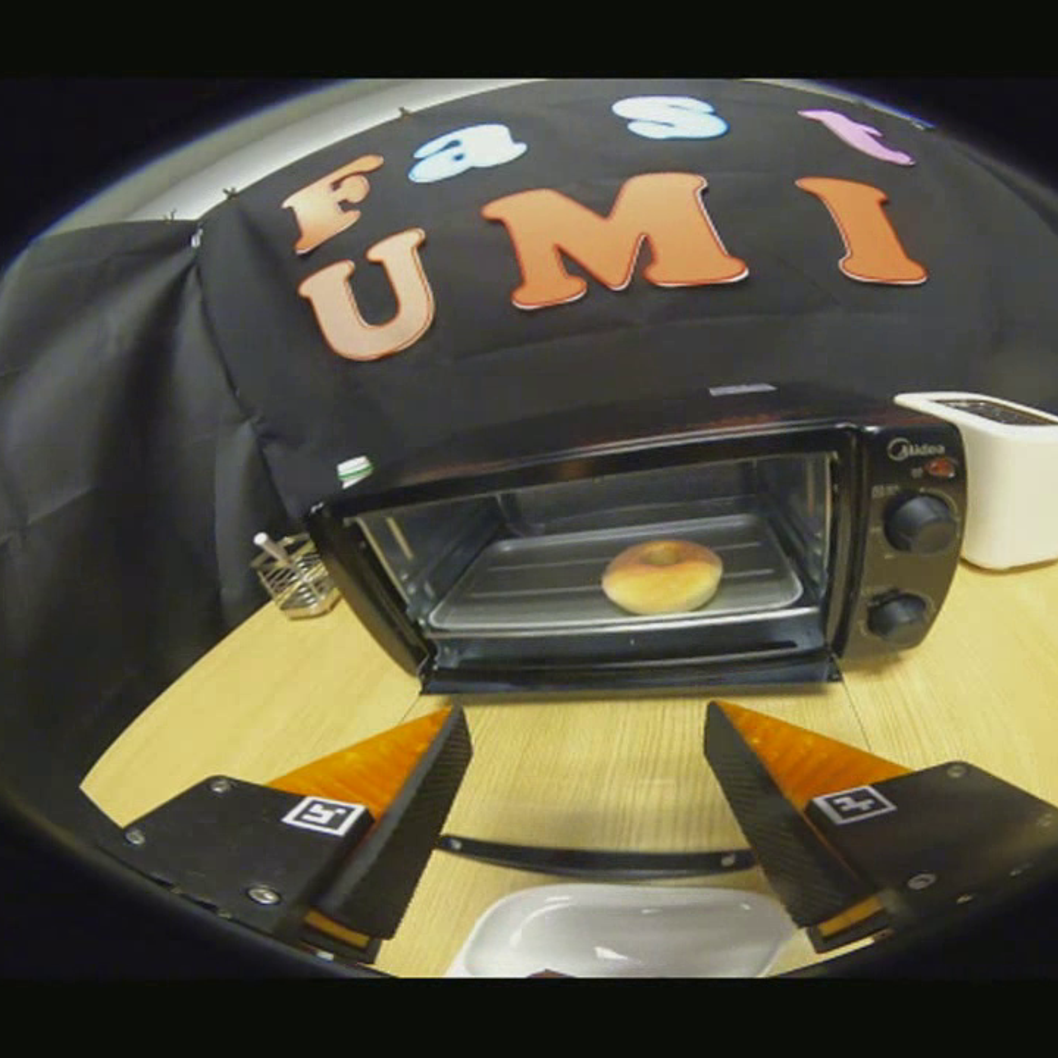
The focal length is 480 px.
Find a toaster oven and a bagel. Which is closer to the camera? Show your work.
Toaster oven: pixel (826, 512), depth: about 22.1 cm
Bagel: pixel (663, 575), depth: about 28.4 cm
Comparison: 22.1 < 28.4
Closer to the camera: toaster oven
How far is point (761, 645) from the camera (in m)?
0.269
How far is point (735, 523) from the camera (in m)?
0.381
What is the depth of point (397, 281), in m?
0.646
